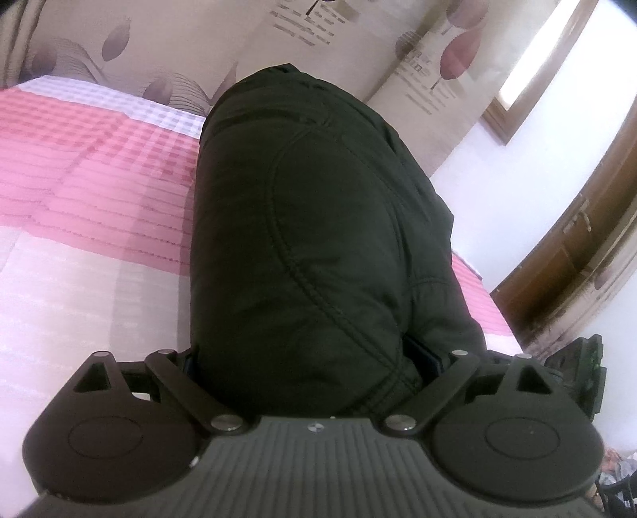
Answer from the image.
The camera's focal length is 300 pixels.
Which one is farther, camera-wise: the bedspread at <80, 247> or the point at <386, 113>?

The point at <386, 113>

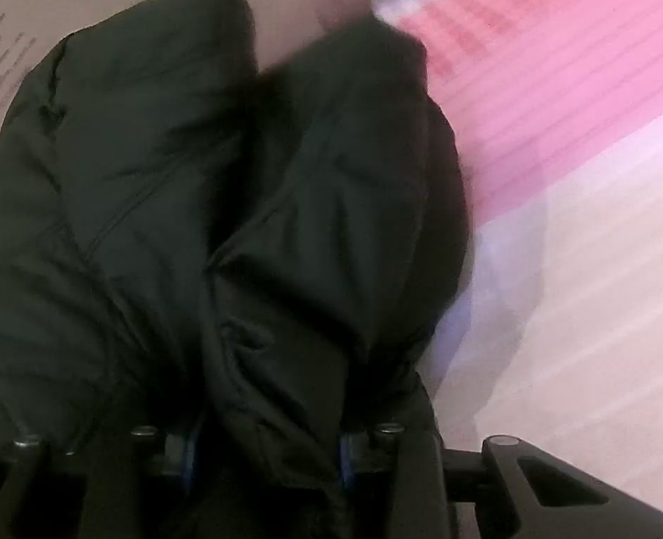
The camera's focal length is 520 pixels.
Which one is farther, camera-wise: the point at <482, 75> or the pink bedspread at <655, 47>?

The point at <482, 75>

